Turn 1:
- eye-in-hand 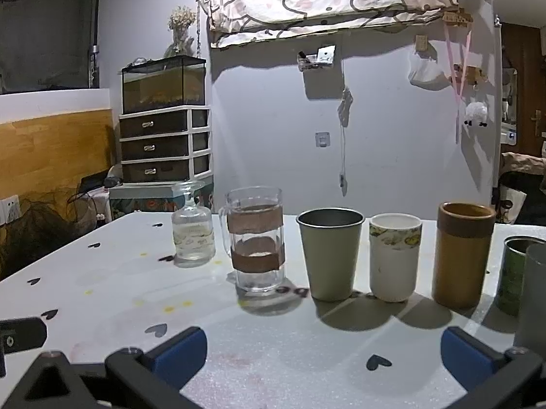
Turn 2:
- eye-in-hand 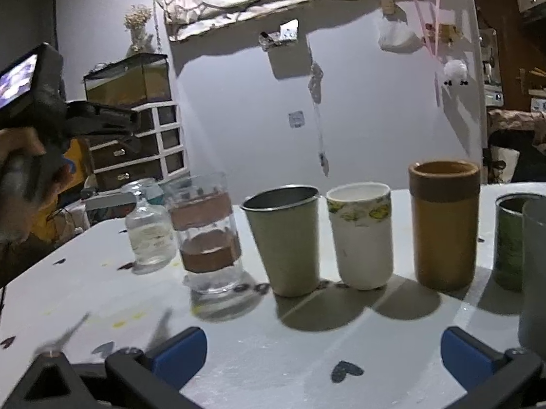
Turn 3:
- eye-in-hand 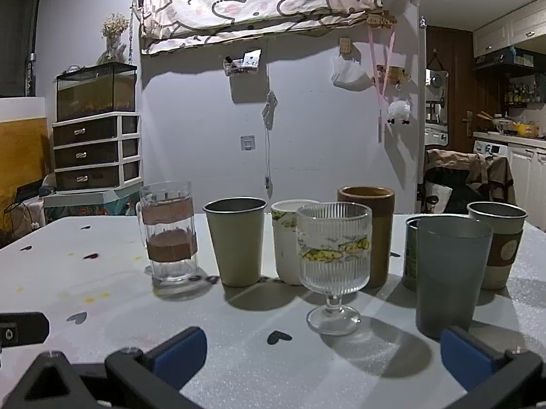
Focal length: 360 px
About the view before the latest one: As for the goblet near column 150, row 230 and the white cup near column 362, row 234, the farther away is the goblet.
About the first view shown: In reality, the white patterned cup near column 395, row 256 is 5.7 centimeters wide.
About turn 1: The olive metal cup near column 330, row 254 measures 6.4 centimeters across.
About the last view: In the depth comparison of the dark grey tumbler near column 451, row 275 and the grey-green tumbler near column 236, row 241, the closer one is the dark grey tumbler.
